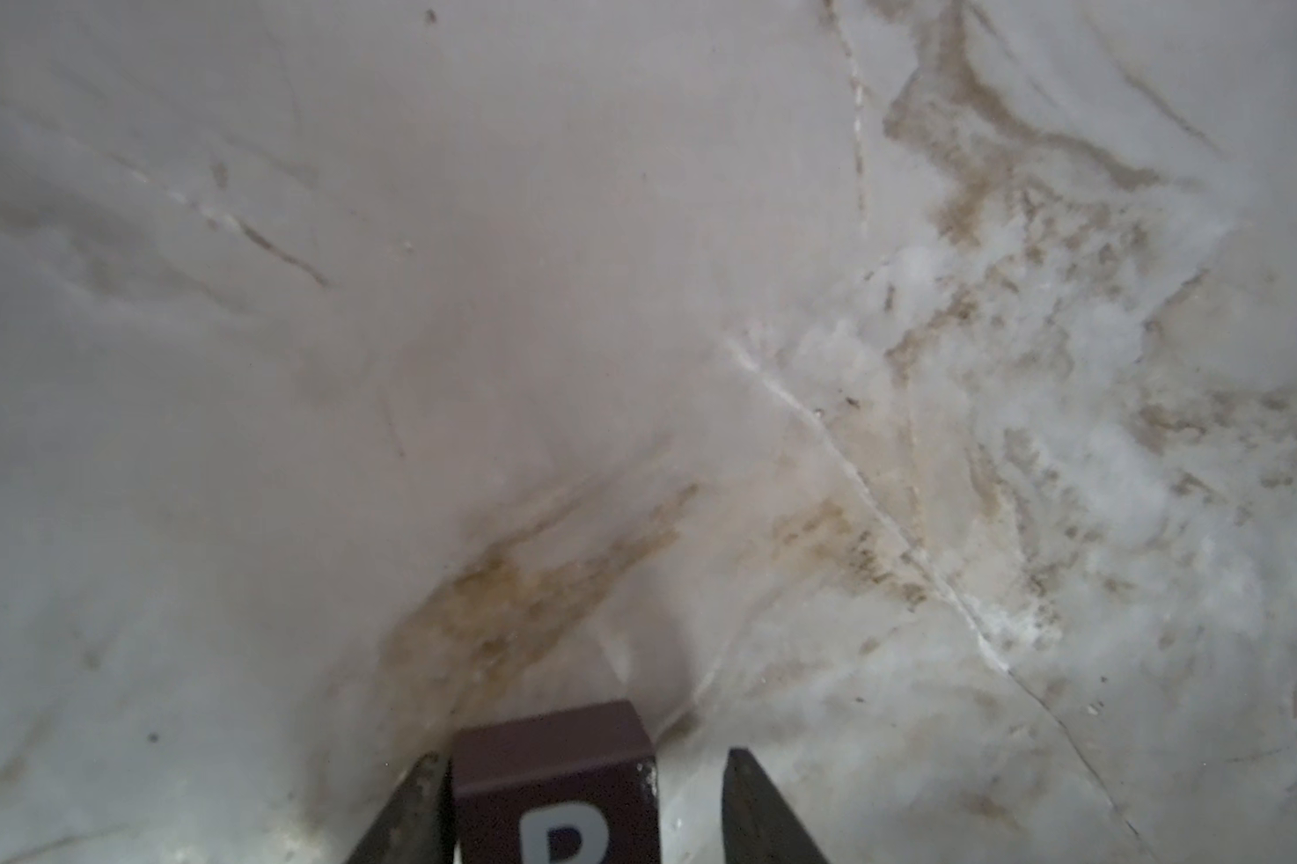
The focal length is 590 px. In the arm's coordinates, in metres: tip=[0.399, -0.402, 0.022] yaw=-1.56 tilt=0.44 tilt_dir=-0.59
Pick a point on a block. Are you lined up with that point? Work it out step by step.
Block: at (556, 779)
Spot straight below the gripper: (591, 782)
Error right in the image ≈ -0.008 m
Error up in the image ≈ 0.010 m
Image right, in the arm's axes = (cos(yaw), sin(yaw)) = (cos(-1.56), sin(-1.56)) = (0.011, -1.000)
Image up, in the arm's axes = (-sin(yaw), cos(yaw)) = (1.000, 0.011)
Move = error right × image right + error up × image up = -0.008 × (0.011, -1.000) + 0.010 × (1.000, 0.011) = (0.010, 0.008) m
Target = tip + move = (0.399, -0.402) + (0.010, 0.008) = (0.409, -0.394) m
Distance to move = √(0.010² + 0.008²) = 0.013 m
Lined up (within 0.02 m)? 0.013 < 0.02, so yes
